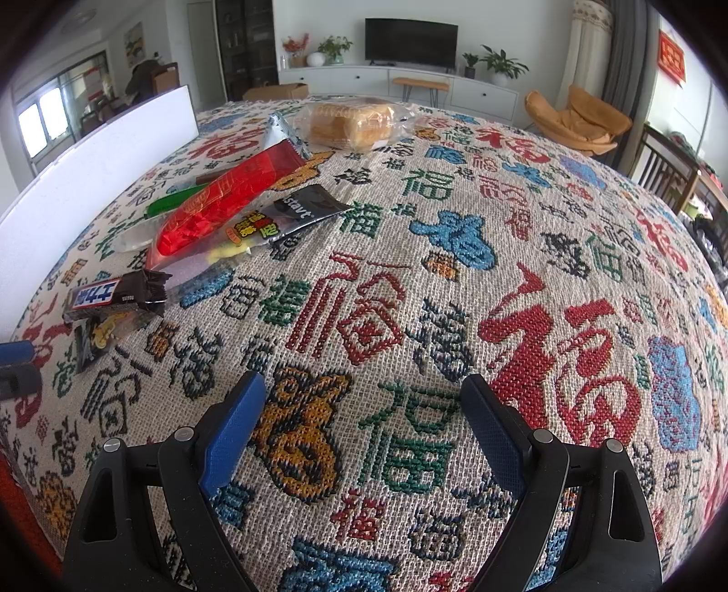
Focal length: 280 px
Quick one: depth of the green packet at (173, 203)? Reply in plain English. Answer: Approximately 18.7 cm.
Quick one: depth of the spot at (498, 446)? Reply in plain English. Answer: Approximately 7.2 cm.
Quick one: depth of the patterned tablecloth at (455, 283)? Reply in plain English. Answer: Approximately 15.4 cm.
